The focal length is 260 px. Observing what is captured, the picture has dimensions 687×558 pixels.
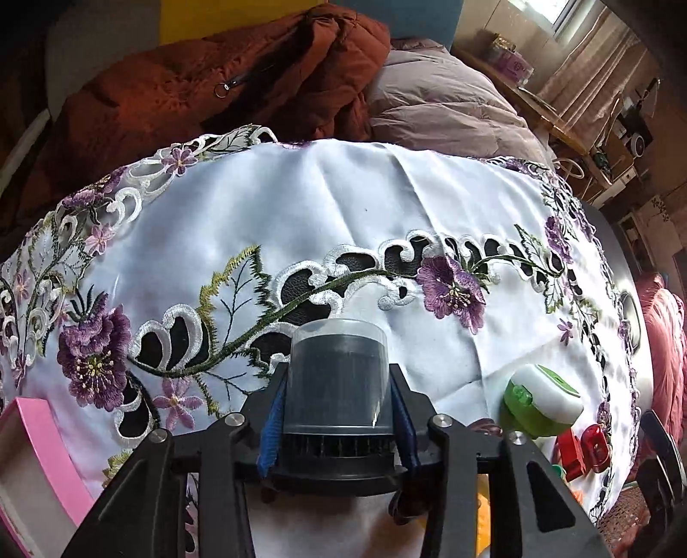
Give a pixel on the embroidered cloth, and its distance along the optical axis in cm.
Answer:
(343, 206), 16.7 cm

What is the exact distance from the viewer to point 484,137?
296 millimetres

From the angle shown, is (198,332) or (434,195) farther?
(434,195)

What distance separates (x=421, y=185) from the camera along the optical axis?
190 mm

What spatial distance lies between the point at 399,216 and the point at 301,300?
92 mm

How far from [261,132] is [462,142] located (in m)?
0.276

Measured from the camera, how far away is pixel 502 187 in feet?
0.751

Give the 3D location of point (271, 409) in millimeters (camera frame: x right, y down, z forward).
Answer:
(-23, 38, 85)

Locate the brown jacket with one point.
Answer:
(241, 81)

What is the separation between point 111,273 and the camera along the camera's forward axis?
0.119 meters

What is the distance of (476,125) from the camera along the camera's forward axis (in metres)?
0.295

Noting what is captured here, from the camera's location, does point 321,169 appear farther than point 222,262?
Yes

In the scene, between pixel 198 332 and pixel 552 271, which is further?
pixel 552 271

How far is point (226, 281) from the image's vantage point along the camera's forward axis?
132 mm

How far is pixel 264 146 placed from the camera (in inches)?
7.02

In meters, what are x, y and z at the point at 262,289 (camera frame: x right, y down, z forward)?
(-0.039, -0.006, 0.135)

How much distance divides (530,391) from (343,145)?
0.226m

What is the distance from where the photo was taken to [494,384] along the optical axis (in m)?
0.148

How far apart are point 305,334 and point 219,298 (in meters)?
0.055
